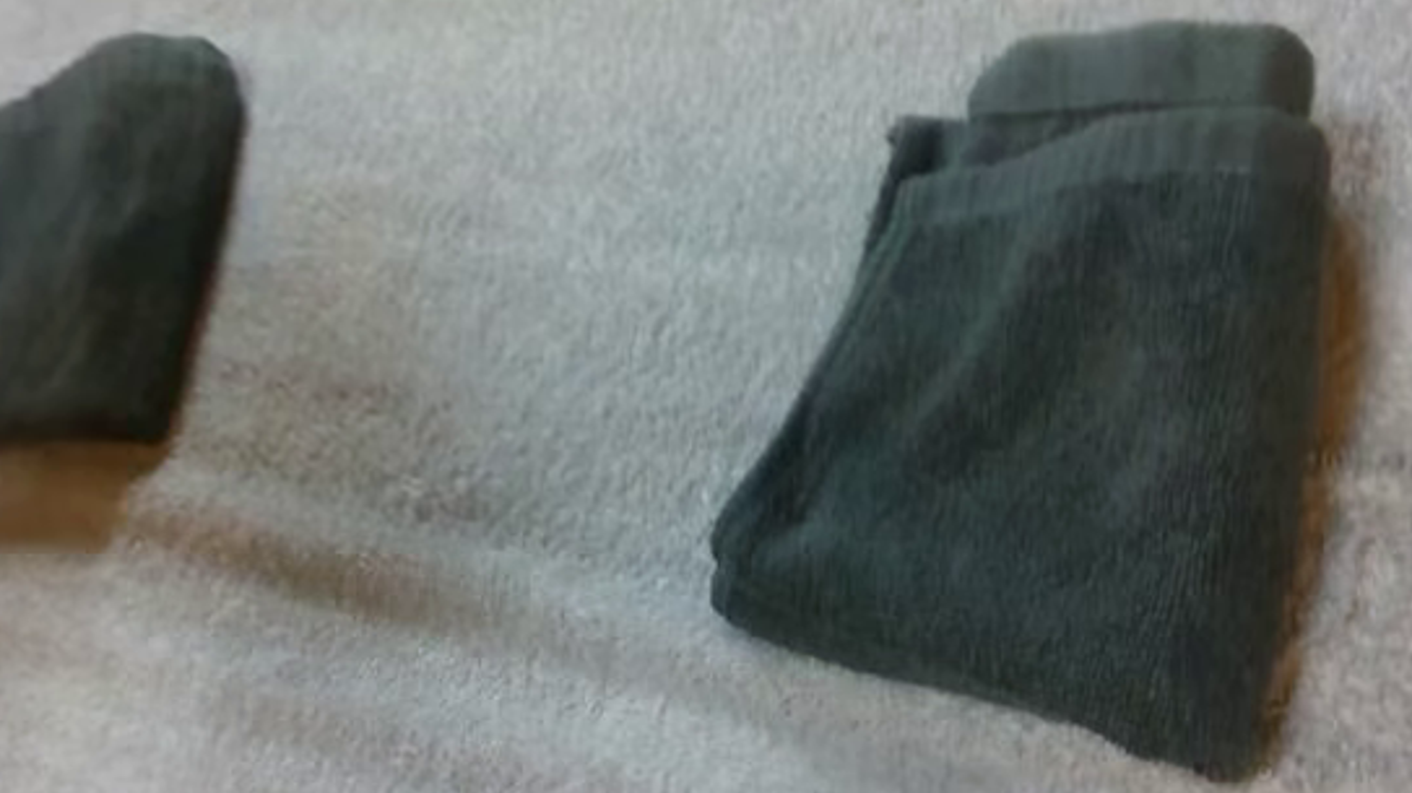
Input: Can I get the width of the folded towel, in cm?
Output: about 11.0 cm
